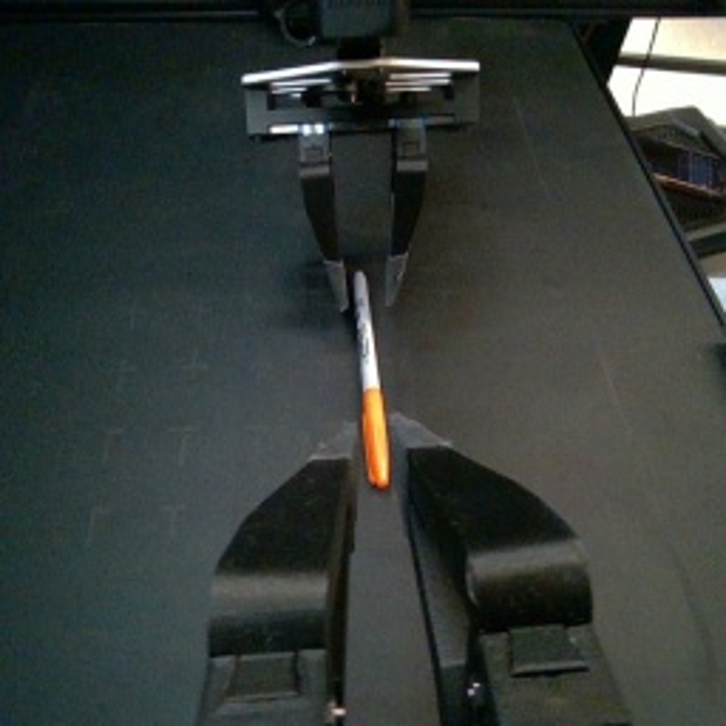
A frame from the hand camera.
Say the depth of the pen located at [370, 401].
12.2 inches

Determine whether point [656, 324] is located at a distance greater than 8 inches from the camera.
yep

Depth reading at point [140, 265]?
14.7 inches

